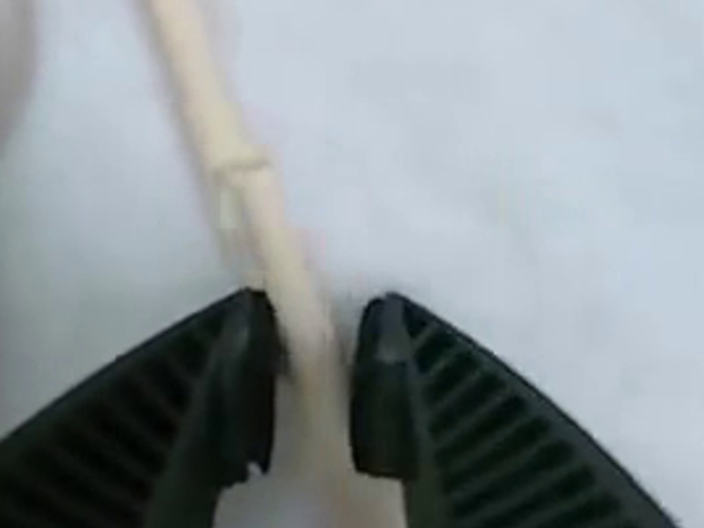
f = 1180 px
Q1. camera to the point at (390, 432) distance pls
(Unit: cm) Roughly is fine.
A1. 12 cm.

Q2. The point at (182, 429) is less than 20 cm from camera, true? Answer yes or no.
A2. Yes.

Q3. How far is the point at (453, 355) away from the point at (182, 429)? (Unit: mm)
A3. 29 mm.

